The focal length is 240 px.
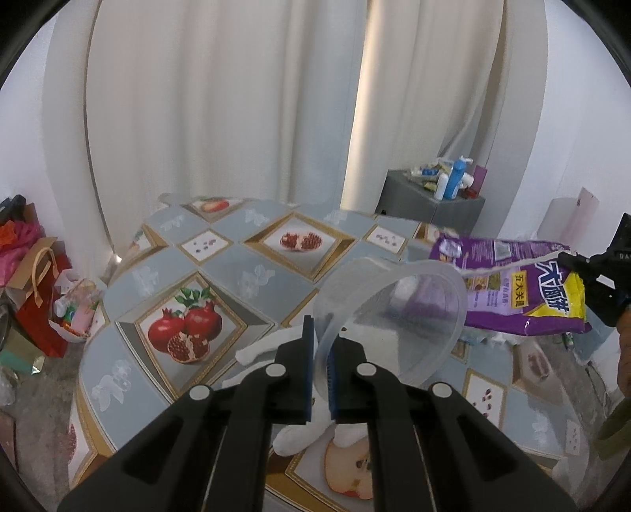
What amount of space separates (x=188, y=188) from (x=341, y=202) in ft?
2.240

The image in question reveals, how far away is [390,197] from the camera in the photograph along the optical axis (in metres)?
0.993

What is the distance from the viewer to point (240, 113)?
774 mm

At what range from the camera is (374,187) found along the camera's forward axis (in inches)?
40.03

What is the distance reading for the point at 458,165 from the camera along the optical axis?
78.0 cm

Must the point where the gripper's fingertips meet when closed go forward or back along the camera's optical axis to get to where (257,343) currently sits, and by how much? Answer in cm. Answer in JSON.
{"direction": "forward", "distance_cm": 8.5}

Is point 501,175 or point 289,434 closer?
point 289,434

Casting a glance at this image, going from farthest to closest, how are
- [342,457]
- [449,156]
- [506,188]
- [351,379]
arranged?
[449,156], [506,188], [342,457], [351,379]

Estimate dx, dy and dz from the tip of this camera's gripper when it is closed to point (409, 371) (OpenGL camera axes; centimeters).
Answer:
(6.7, -4.2, -1.8)

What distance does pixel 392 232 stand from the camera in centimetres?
41.3

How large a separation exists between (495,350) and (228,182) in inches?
40.40

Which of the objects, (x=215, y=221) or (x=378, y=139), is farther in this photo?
(x=378, y=139)

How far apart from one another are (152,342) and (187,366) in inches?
1.95

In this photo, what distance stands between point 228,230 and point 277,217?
3.52 inches

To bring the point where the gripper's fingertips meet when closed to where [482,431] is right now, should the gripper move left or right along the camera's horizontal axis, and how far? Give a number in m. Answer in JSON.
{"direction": "right", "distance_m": 0.048}

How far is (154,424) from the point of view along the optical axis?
4.7cm

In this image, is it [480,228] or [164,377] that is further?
[480,228]

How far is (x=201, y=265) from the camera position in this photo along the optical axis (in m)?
0.293

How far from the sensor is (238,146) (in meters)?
0.856

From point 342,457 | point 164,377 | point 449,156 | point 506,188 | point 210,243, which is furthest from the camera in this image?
point 449,156

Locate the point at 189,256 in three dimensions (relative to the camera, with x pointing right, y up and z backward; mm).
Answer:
(-173, 9, -304)

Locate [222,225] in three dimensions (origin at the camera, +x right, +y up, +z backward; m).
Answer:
(-0.150, 0.061, -0.372)

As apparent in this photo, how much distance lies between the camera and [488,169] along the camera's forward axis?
1044 millimetres

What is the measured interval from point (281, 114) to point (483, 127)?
1.174 meters

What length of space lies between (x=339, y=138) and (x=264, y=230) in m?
0.695

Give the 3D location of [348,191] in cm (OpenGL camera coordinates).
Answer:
(15.0, 31.8, -103.7)

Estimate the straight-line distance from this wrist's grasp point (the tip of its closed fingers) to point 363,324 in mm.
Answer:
64
